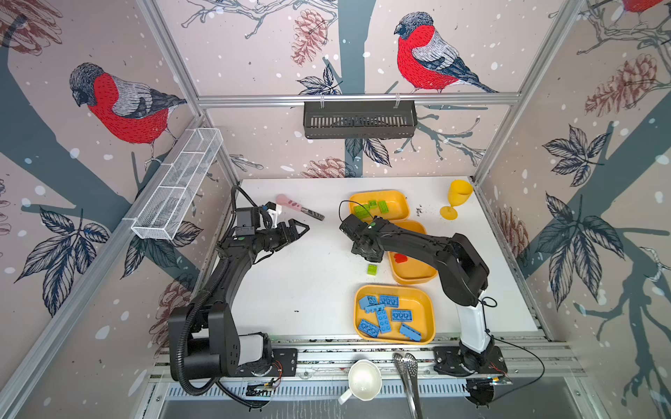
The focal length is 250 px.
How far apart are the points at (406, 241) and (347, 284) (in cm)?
39.1
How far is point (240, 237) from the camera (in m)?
0.64
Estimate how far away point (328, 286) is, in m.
0.91
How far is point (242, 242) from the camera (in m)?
0.62
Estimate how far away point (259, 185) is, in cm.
125.3
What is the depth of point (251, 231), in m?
0.68
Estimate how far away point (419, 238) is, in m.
0.59
